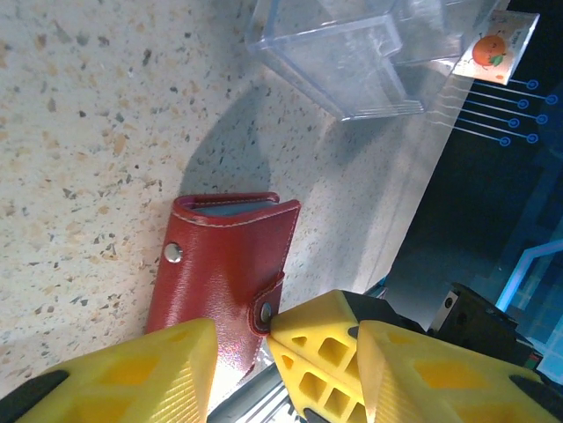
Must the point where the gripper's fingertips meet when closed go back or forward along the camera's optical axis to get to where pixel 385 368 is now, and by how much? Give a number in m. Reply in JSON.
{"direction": "back", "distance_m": 0.026}

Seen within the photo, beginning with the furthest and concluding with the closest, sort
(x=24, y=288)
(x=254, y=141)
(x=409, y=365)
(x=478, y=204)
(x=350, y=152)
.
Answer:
(x=478, y=204), (x=350, y=152), (x=254, y=141), (x=24, y=288), (x=409, y=365)

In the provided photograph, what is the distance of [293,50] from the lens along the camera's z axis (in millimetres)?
125

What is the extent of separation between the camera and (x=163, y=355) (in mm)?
69

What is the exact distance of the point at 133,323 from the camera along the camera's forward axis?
0.129 metres

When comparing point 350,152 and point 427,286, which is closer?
point 350,152

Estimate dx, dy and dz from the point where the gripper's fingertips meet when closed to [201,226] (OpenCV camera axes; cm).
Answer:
(-2.7, -2.9, 1.9)

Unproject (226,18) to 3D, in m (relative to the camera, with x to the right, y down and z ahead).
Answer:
(-0.017, -0.061, 0.108)

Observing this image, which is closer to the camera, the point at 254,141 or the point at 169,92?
the point at 169,92

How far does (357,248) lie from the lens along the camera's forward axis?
38.0 centimetres

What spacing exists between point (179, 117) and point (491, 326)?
0.483 ft

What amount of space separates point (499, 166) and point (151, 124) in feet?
2.376

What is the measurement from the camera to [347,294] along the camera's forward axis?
167 mm

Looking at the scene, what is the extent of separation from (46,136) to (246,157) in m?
0.078

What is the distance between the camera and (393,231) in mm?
536

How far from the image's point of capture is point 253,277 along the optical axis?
141mm

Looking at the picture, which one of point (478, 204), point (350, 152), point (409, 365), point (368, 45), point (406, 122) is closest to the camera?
point (409, 365)

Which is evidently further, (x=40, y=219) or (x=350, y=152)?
(x=350, y=152)

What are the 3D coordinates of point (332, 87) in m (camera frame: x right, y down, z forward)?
(0.023, -0.056, 0.155)

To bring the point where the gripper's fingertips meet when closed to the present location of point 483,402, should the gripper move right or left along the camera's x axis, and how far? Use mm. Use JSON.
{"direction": "right", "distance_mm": 32}

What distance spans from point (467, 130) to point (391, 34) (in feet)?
2.215

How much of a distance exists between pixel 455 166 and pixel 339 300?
0.638 metres

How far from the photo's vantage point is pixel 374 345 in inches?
2.96

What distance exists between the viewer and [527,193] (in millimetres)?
635

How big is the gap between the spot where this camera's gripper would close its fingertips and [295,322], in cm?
6.3

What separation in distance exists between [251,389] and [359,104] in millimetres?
235

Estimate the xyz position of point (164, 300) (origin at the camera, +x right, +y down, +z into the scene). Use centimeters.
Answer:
(-4.2, 3.2, 12.3)
